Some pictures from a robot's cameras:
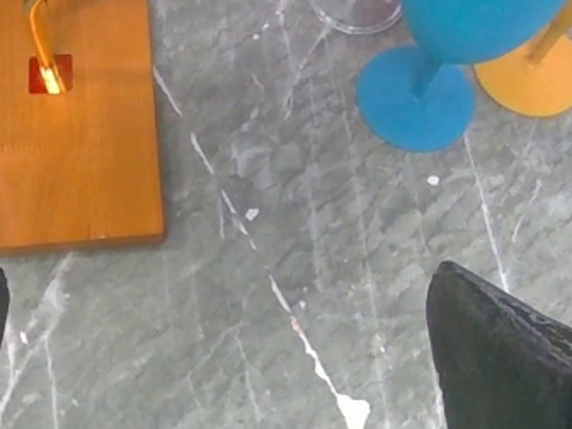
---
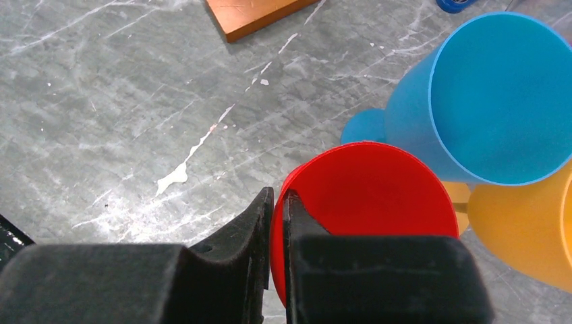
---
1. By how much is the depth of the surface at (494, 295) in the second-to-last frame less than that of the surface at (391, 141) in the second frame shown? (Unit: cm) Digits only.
6.2
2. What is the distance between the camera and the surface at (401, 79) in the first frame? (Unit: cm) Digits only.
46.8
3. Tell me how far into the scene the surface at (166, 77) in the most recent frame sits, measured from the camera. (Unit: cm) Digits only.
28.8
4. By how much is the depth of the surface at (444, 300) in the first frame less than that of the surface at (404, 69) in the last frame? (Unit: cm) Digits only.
16.9
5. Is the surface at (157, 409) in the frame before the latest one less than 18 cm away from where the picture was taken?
no
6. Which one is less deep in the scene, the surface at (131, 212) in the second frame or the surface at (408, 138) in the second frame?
surface at (408, 138) in the second frame
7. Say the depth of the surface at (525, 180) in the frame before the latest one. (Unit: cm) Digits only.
45.5
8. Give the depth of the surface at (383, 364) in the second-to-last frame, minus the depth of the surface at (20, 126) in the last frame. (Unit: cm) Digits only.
13.5
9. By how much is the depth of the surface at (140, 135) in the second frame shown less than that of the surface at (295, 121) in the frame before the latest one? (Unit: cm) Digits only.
17.2
